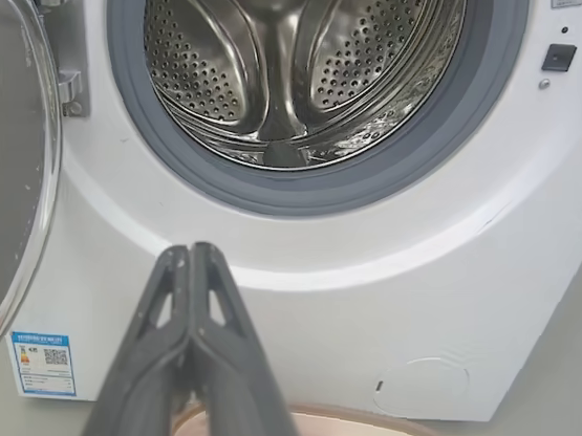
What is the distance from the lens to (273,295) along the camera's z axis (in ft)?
1.813

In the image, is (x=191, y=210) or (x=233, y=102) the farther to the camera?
(x=233, y=102)

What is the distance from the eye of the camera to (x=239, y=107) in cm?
84.9

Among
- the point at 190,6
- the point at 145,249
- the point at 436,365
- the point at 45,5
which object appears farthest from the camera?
the point at 190,6

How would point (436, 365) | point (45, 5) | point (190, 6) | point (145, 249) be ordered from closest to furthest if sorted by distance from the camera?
point (45, 5) → point (145, 249) → point (436, 365) → point (190, 6)

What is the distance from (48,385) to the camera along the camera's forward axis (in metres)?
0.598

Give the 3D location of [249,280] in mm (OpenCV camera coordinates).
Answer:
(-46, 66, 543)

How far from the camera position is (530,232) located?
54.4cm

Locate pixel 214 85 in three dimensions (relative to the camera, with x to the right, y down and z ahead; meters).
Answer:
(-0.125, -0.214, 0.826)

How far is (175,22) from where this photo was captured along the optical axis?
2.523 feet

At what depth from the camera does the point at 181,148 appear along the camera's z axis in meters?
0.478

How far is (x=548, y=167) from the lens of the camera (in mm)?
512

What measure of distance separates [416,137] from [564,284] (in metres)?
0.230

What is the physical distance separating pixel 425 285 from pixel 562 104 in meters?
0.210

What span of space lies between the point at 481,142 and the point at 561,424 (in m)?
0.477

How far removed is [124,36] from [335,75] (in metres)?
0.465

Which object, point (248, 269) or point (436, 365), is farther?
point (436, 365)

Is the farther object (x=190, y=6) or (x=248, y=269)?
(x=190, y=6)

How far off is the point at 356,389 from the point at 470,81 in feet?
1.235

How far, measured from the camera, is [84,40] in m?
0.413

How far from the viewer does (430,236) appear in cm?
55.3

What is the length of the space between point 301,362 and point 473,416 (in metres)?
0.252

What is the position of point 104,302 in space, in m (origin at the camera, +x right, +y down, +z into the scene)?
(-0.203, 0.092, 0.536)
